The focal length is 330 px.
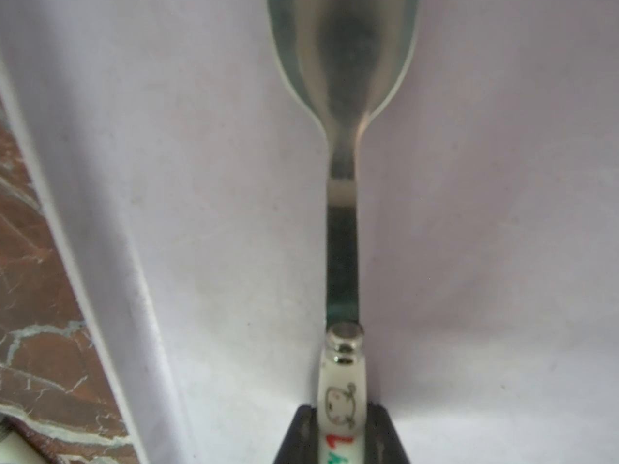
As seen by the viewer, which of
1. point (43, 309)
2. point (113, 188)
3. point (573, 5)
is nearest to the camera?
point (573, 5)

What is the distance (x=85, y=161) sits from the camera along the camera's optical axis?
88 millimetres

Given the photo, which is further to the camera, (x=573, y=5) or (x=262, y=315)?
(x=262, y=315)

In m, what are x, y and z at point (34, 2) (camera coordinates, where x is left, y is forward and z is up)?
(0.057, 0.074, 0.045)

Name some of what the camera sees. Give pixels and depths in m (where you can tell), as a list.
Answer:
- fork [343,90]
- lilac tray [590,240]: 0.062 m

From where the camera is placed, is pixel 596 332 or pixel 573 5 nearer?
pixel 573 5

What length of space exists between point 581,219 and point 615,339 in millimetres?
31

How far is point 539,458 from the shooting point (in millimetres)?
89

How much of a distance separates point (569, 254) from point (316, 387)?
0.249ft

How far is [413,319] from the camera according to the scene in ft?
0.268

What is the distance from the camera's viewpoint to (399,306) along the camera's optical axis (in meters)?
0.081

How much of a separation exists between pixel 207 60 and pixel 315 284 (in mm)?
53

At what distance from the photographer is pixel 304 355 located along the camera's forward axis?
3.82 inches

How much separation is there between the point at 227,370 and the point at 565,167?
106 millimetres

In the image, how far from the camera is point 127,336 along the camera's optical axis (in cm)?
11.2

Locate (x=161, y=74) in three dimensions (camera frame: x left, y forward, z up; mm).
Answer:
(31, 74, 32)

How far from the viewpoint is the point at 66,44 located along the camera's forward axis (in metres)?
0.076

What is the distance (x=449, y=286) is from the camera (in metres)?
0.075
